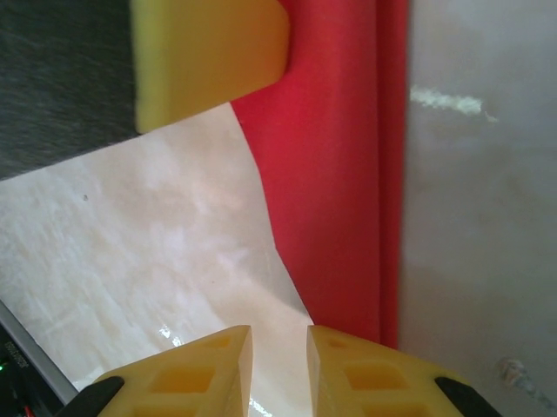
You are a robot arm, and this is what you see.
- What's the distance from my viewpoint to the spot at pixel (325, 289)? (in m) Just the number.
= 0.093
- Can you tell how far the spot at pixel (362, 65) is from the camera? (in m) Just the number.
= 0.071
- The spot at pixel (504, 119) is it farther from camera than the spot at pixel (171, 237)?
= no
- how far the spot at pixel (362, 65) from the spot at pixel (171, 237)
(in m) Just the number.
= 0.094
- Which one is more in the foreground, the spot at pixel (345, 37) or the spot at pixel (169, 208)?
= spot at pixel (345, 37)
- Using depth, how far is the spot at pixel (169, 208) from the spot at pixel (345, 37)? (in m) Just the number.
= 0.086
